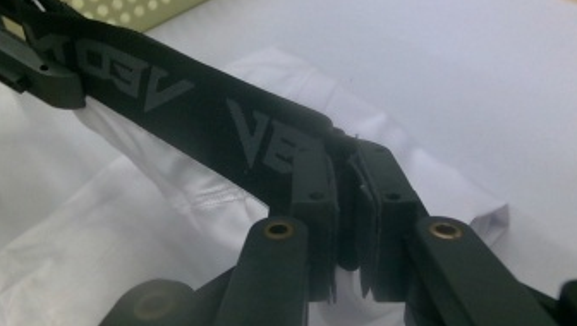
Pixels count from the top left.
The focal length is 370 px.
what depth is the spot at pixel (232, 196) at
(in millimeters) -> approximately 234 mm
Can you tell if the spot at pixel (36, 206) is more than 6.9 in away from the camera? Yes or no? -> yes
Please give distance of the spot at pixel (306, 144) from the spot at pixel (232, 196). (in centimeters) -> approximately 13.2 cm
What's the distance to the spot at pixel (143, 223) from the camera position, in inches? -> approximately 9.7 in
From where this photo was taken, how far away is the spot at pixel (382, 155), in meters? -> approximately 0.094 m
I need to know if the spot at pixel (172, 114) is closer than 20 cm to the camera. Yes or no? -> yes
